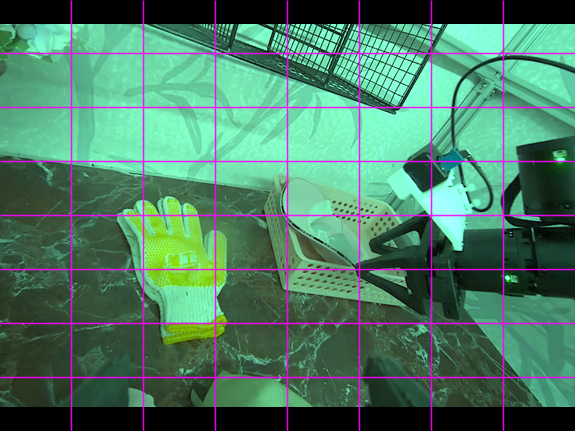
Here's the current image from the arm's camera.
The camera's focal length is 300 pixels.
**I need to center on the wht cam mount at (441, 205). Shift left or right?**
The wht cam mount at (441, 205) lies to the gripper's right.

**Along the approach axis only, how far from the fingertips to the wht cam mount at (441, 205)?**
Counting only the direction the gripper points, the wht cam mount at (441, 205) is ahead of the jaw tips by 18.4 centimeters.

